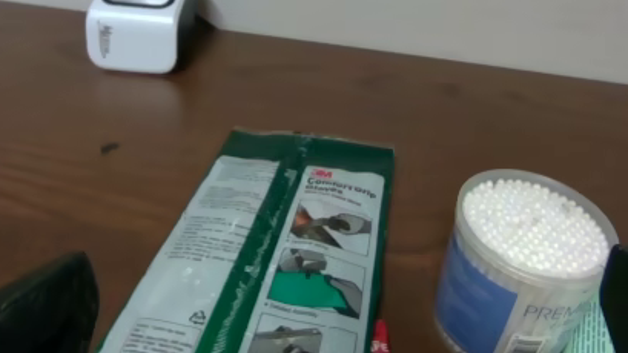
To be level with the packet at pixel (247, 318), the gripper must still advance 11.7 cm.
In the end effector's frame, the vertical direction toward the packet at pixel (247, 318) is down.
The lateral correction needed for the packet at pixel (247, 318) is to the left.
